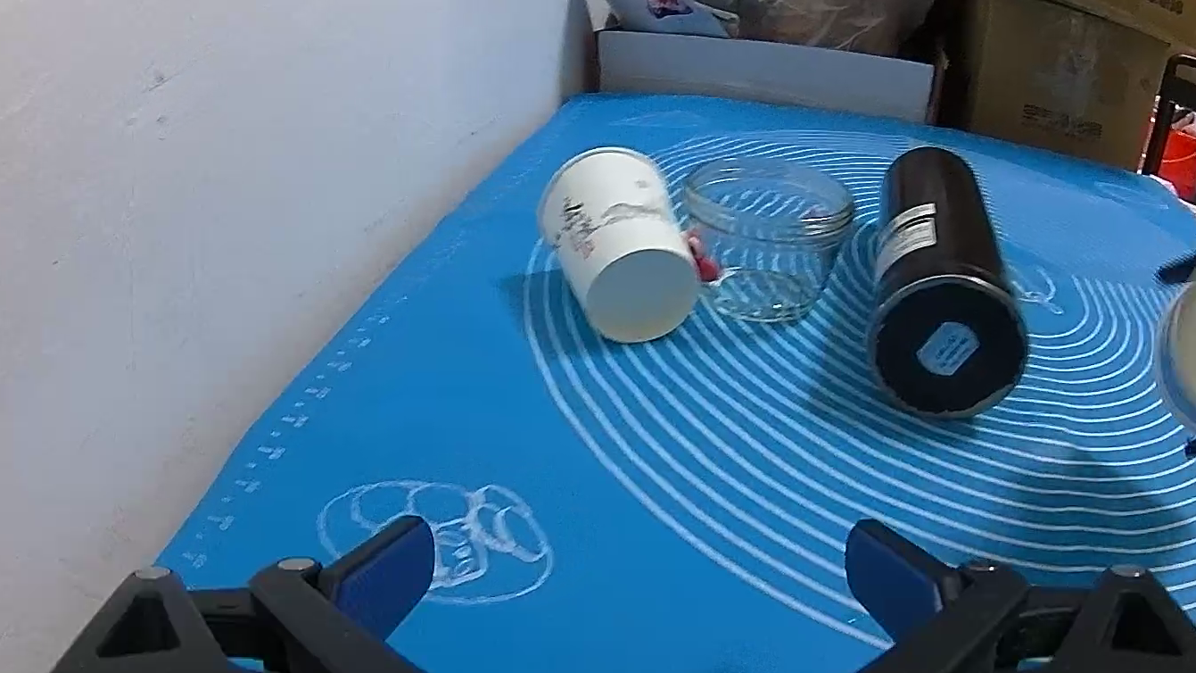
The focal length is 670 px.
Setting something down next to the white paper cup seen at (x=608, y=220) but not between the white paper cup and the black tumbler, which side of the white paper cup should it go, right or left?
left

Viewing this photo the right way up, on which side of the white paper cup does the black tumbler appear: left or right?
right

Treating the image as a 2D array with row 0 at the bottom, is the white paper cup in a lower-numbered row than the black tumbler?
no

